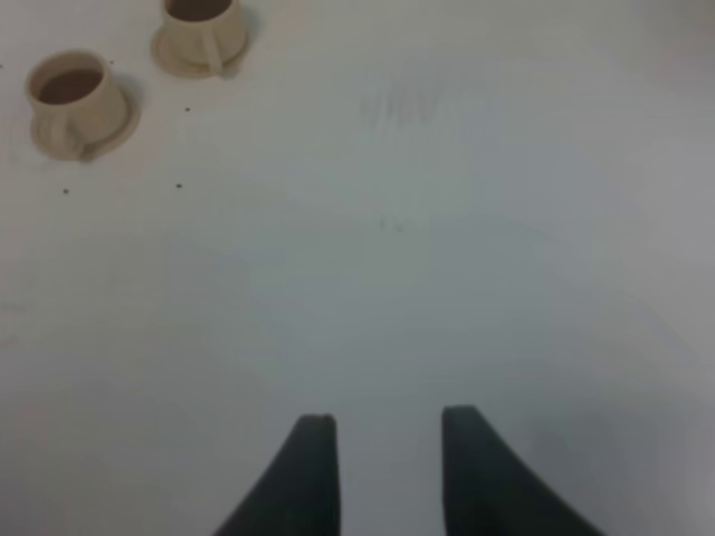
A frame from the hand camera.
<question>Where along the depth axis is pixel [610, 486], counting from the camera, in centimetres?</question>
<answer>34.3 centimetres.</answer>
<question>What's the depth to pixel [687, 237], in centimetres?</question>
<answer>42.5 centimetres.</answer>
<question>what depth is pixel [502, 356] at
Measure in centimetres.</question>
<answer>38.1 centimetres.</answer>
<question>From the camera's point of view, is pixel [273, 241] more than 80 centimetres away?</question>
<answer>Nope.</answer>
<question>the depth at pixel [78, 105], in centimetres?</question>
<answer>43.9 centimetres.</answer>
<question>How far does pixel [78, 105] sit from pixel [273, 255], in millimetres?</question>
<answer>161 millimetres.</answer>
